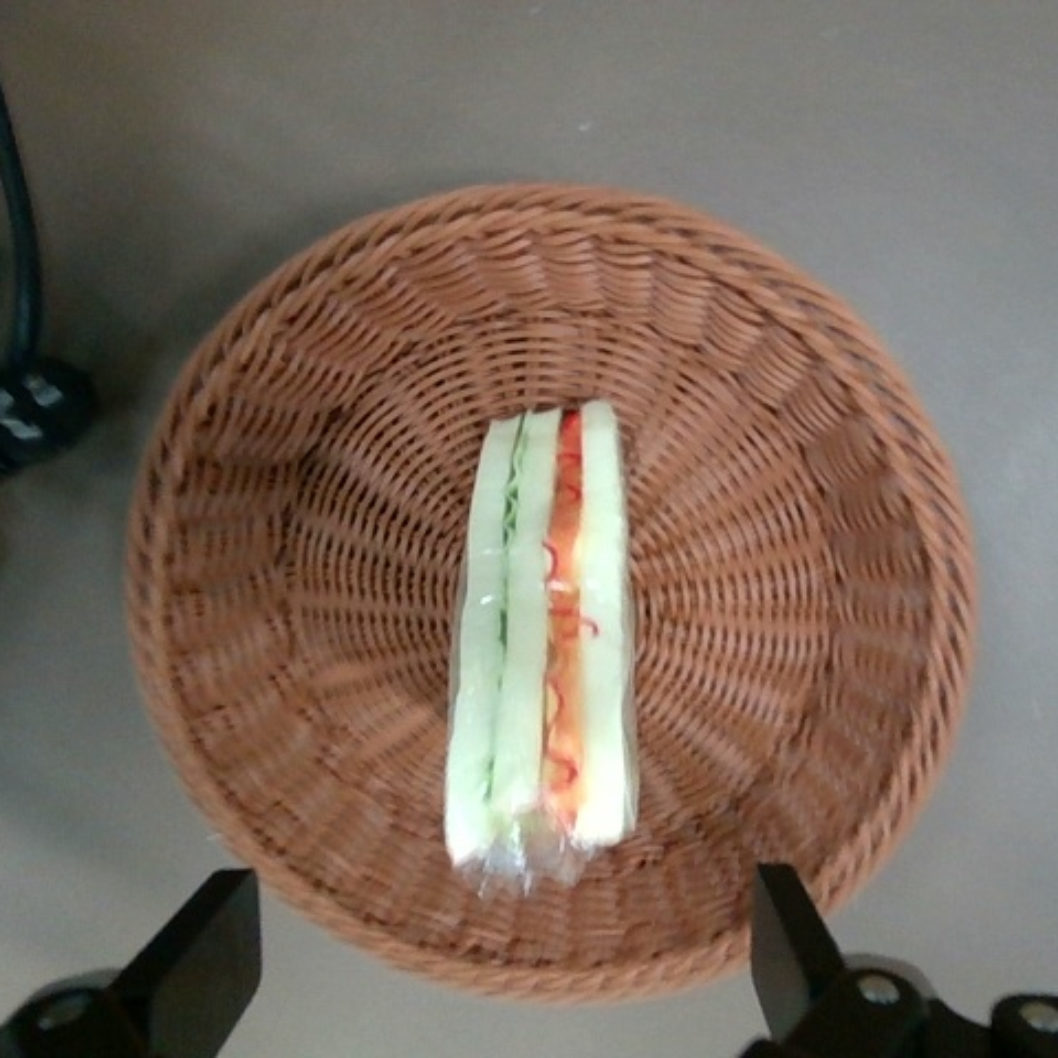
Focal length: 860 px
Query: will need to grip the basket @ (799, 397), how wide is it
Options: 172 mm | 477 mm | 286 mm | 795 mm
Result: 286 mm
Query: What's the as-the-crow-flies distance from the basket @ (799, 397) to the sandwich @ (543, 653)?
Options: 127 mm | 220 mm
Result: 127 mm
